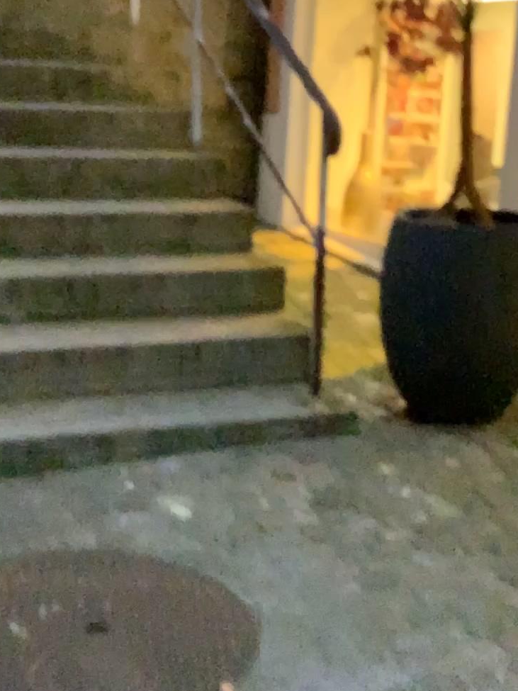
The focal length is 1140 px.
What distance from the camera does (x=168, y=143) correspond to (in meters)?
4.67

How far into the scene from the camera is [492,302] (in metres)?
3.65

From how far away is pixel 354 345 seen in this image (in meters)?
4.49

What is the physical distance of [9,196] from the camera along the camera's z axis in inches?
164

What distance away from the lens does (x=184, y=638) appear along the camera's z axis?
2538 millimetres

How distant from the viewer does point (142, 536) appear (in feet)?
9.78

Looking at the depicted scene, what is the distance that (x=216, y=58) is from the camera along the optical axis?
180 inches

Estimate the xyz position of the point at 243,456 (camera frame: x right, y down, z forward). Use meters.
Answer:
(-0.05, 0.33, 3.48)

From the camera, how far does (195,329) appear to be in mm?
3816

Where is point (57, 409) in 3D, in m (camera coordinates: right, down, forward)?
(-0.61, 0.19, 3.46)

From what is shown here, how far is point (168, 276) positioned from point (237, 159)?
72 cm

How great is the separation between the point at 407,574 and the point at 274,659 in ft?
1.70

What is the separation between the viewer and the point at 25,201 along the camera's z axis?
415 cm

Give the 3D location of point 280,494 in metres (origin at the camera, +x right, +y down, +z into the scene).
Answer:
(0.06, 0.42, 3.26)
